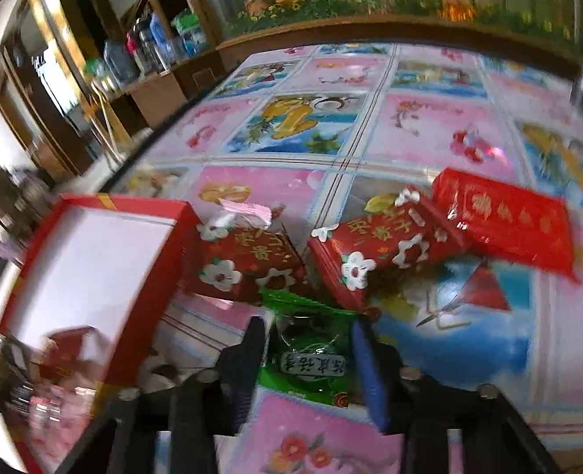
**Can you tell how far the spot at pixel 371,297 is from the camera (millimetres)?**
About 129 mm.

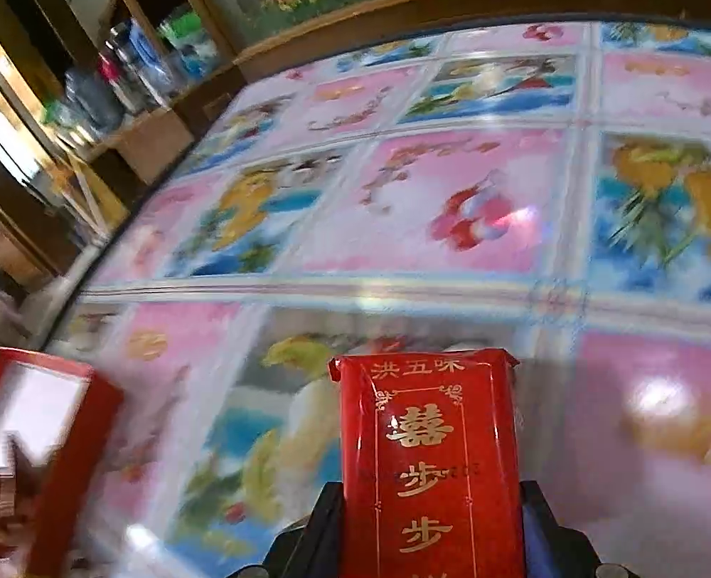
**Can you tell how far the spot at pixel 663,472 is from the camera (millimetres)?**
About 94 mm.

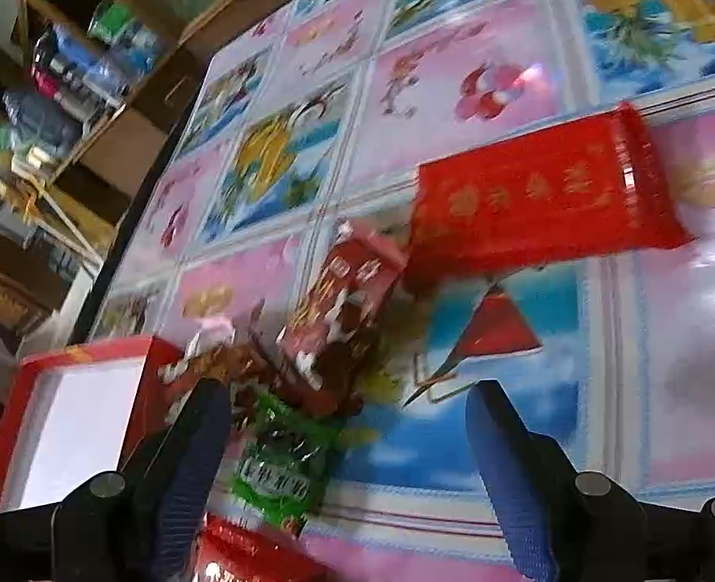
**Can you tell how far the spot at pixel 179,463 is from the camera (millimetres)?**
About 84 mm.

